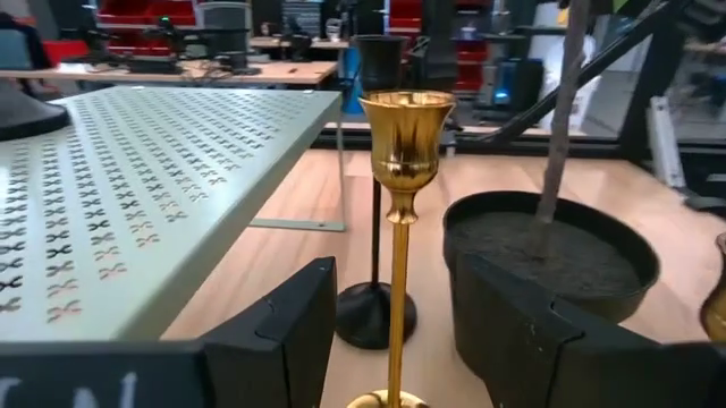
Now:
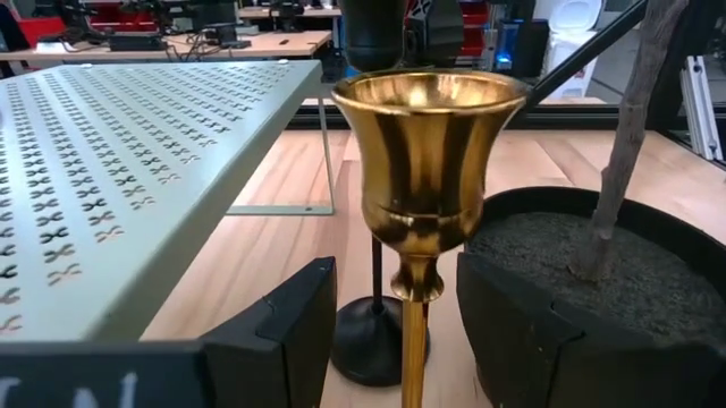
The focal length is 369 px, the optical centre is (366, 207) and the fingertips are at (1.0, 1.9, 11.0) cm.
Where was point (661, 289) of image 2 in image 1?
[594, 265]
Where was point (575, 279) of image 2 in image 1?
[526, 256]
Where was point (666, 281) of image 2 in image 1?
[598, 260]
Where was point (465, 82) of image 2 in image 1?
[429, 97]
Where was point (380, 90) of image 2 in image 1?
[383, 99]
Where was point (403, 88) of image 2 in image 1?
[395, 99]
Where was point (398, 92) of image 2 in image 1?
[393, 100]
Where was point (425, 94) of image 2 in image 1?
[408, 101]
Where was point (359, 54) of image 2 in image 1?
[370, 83]
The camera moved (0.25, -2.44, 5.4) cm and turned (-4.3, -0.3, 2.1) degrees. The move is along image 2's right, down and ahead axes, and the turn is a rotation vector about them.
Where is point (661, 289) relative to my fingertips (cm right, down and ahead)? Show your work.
Match in image 1: (594, 265)
Lens distortion: small
Corrected for the turn = (594, 265) rotated by (4.3, 0.3, -2.1) degrees = (596, 229)
Shift in x = 596 - 661 = -65 px
Pixels from centre = 596 - 366 = 230 px
Depth = (focal length × move right - pixels from centre × move ahead) / shift = (369 × 0.25 - 230 × 5.4) / (-65) = (92.25 - 1242) / (-65) = -1149.75 / (-65) = 17.7 cm
Right of the camera ≈ 14.4 cm
Down from the camera ≈ 4.0 cm
Offset = (right, down, depth) - fingertips = (14.4, 4.0, 17.7) - (1.0, 1.9, 11.0) = (13.4, 2.1, 6.7) cm
Would the fingertips close on that exact spot? no
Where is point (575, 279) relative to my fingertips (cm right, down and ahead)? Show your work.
Match in image 1: (526, 256)
Lens distortion: small
Corrected for the turn = (526, 256) rotated by (4.3, 0.3, -2.1) degrees = (528, 222)
Shift in y = 222 - 279 = -57 px
Pixels from centre = 222 - 207 = 15 px
Depth = (focal length × move down - pixels from centre × move ahead) / shift = (369 × (-2.44) - 15 × 5.4) / (-57) = (-900.36 - 81) / (-57) = -981.36 / (-57) = 17.2 cm
Right of the camera ≈ 9.9 cm
Down from the camera ≈ 3.4 cm
Offset = (right, down, depth) - fingertips = (9.9, 3.4, 17.2) - (1.0, 1.9, 11.0) = (8.9, 1.5, 6.2) cm
Would the fingertips close on that exact spot? no
